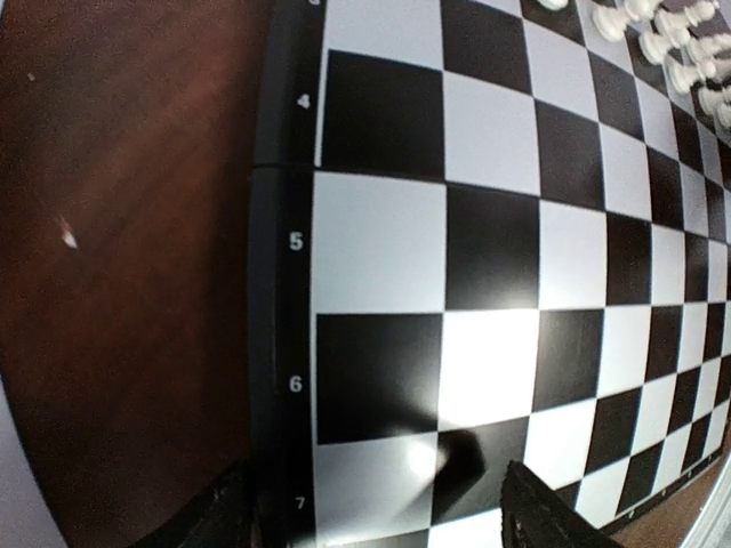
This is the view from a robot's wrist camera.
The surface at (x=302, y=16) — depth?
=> 0.082 m or so.
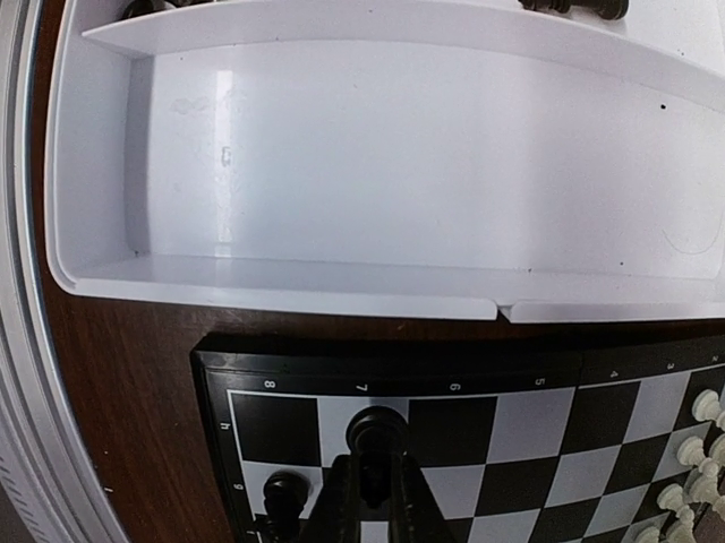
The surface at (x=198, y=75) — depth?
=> 0.117 m or so.
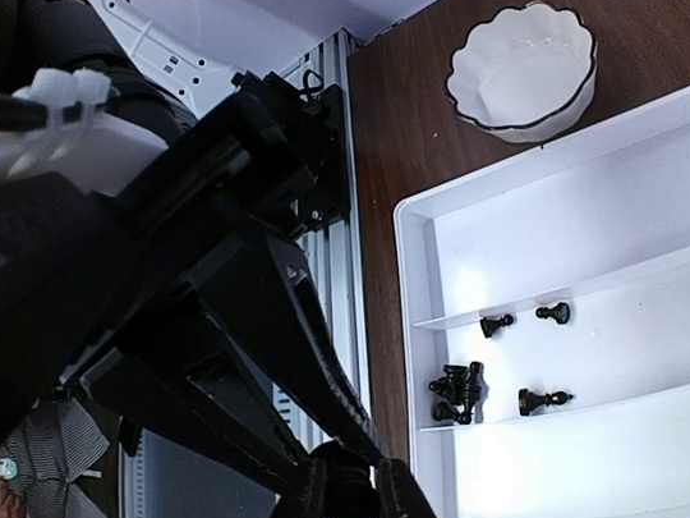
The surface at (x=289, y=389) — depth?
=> 0.103 m or so.
